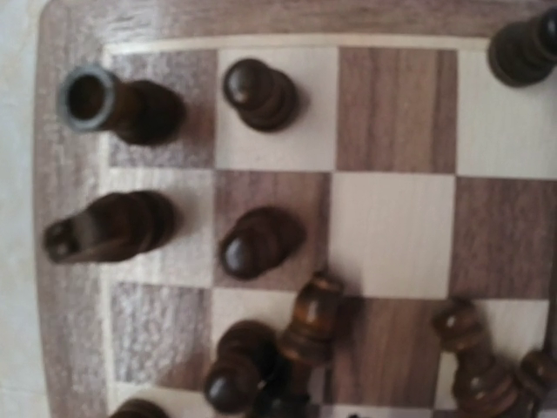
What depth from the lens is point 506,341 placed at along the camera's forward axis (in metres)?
0.104

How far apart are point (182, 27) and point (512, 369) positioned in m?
0.124

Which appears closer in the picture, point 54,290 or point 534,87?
point 534,87

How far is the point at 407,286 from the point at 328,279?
2.2 centimetres

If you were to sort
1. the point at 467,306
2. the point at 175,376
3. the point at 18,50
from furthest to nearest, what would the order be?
the point at 18,50 → the point at 175,376 → the point at 467,306

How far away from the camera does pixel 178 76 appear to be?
11.1 centimetres

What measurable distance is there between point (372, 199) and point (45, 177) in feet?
0.298

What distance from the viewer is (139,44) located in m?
0.112

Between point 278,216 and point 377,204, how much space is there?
2.4cm

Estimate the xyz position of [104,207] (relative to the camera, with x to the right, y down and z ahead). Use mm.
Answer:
(-33, 0, 84)

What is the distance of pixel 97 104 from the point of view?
8.6 cm

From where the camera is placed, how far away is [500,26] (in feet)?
0.323

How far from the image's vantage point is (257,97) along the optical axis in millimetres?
83

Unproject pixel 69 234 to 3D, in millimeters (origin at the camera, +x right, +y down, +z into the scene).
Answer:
(-38, 5, 78)

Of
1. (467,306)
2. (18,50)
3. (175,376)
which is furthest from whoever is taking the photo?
(18,50)

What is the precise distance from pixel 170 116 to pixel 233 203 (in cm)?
2.7

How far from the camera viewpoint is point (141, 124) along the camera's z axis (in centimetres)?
9.8

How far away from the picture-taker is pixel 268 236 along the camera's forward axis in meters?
0.088

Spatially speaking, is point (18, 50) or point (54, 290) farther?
point (18, 50)

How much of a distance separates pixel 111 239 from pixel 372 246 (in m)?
0.061

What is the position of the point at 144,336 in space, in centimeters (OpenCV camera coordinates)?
(-3.6, 3.5, 11.8)

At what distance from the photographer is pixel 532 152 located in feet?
0.328
